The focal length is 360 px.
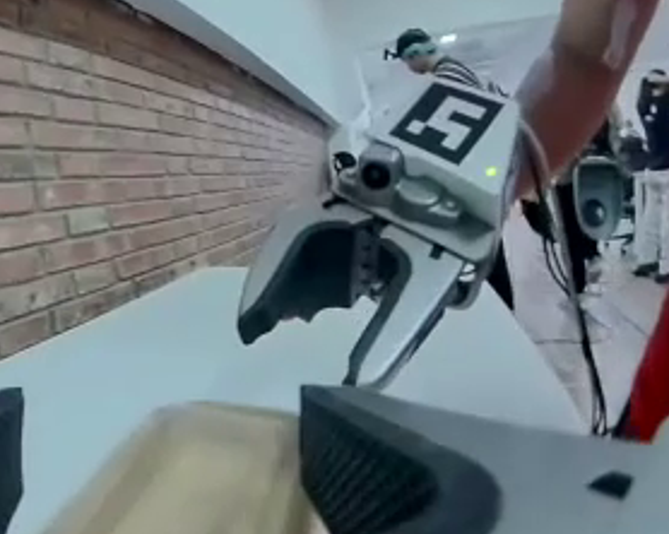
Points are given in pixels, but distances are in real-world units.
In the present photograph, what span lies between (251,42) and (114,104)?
2.344 feet

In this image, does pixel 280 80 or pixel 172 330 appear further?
pixel 280 80

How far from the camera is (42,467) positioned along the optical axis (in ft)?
0.667

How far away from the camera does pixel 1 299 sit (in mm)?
409

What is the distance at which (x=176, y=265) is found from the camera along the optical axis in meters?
0.937

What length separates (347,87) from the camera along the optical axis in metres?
3.418

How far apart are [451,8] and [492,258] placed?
3.897 meters

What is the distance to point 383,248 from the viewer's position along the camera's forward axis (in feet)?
0.799

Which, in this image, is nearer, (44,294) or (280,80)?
(44,294)

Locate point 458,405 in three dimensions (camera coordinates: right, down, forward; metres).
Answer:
(0.115, 0.122, 0.345)

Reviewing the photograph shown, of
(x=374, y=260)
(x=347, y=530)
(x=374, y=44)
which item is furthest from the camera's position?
(x=374, y=44)

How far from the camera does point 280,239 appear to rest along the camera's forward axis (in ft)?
0.766

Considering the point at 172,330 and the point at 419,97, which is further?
the point at 172,330

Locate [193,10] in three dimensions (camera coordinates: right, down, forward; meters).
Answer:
(-0.315, -0.681, 0.771)

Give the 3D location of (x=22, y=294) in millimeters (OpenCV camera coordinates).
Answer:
(-498, 65, 451)

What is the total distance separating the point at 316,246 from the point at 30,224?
53.8 centimetres

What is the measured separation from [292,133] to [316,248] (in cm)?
212.0

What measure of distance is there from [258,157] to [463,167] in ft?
4.937

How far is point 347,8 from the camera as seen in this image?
10.324 feet

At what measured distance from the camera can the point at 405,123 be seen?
23.3 cm

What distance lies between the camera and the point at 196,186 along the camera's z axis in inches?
41.11

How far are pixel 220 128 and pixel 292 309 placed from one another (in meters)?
1.155

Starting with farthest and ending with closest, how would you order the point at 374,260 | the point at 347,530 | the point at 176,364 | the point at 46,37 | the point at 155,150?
1. the point at 155,150
2. the point at 46,37
3. the point at 176,364
4. the point at 374,260
5. the point at 347,530
